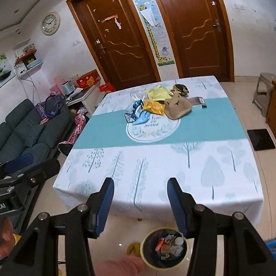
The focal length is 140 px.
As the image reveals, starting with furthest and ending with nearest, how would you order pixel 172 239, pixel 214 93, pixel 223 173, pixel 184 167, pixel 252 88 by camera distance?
pixel 252 88
pixel 172 239
pixel 214 93
pixel 184 167
pixel 223 173

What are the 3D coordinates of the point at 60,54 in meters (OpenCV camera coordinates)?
(-1.378, -1.514, 1.871)

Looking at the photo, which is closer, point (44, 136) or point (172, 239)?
point (172, 239)

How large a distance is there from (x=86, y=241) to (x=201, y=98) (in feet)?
1.758

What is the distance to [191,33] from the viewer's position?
1.516 meters

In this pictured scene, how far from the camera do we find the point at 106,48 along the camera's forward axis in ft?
6.337

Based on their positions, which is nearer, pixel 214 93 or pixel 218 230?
pixel 218 230

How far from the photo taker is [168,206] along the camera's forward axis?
27.7cm

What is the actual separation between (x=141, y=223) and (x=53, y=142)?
4.735ft

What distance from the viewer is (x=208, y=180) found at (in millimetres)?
279

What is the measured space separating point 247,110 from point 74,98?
236.7 cm

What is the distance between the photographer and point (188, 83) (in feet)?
2.058

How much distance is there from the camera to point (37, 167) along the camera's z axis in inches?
4.15

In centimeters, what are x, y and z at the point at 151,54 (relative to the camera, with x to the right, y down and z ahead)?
(18.8, -121.2, 175.3)

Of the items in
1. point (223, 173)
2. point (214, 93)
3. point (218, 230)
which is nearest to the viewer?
point (218, 230)

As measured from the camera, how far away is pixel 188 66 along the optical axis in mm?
1919

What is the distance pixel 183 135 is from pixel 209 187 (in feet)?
0.594

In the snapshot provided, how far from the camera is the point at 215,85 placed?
54.3 centimetres

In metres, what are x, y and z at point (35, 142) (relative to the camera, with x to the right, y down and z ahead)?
(-1.378, 0.049, 1.495)

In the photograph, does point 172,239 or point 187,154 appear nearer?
point 187,154

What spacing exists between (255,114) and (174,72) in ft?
4.247

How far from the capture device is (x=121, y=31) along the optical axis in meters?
1.689

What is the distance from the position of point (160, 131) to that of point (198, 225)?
1.298ft
